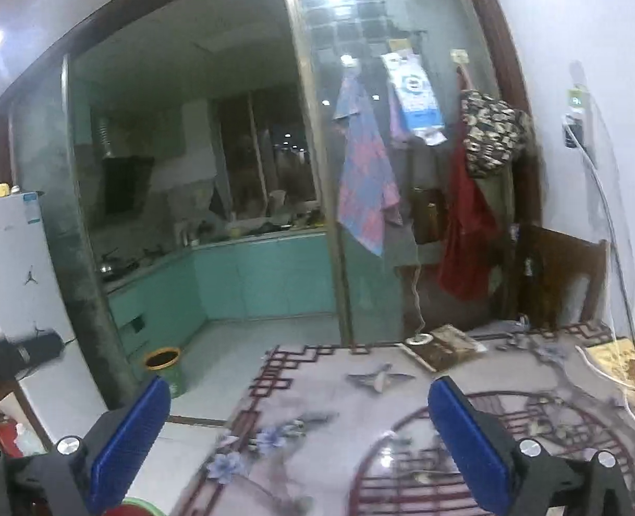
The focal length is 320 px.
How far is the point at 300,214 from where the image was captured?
9.876ft

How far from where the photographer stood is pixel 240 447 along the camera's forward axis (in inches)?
17.16

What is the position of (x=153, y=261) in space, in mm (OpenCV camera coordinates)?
(-1277, 4, 2280)

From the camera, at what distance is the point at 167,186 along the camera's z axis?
3.171 m

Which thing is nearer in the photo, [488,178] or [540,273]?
[540,273]

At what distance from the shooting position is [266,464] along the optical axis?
39.8 centimetres

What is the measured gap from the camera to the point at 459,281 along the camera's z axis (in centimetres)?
105.2

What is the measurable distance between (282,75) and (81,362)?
2.901 m

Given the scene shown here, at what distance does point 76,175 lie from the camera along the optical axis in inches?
49.82

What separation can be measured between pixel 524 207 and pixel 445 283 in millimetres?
414

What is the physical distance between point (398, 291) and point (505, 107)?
796mm

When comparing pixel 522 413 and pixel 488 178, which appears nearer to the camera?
pixel 522 413

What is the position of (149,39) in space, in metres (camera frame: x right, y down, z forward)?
(-1.057, -1.485, 1.534)

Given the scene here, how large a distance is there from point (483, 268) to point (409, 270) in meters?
0.283

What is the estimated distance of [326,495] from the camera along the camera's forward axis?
13.09 inches

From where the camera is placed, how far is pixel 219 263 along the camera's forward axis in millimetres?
2744

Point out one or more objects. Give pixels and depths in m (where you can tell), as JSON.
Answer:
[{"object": "white cable", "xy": [597, 366]}, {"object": "patterned table", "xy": [325, 461], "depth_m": 0.396}, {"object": "flat brown box", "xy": [444, 348], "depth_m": 0.588}]
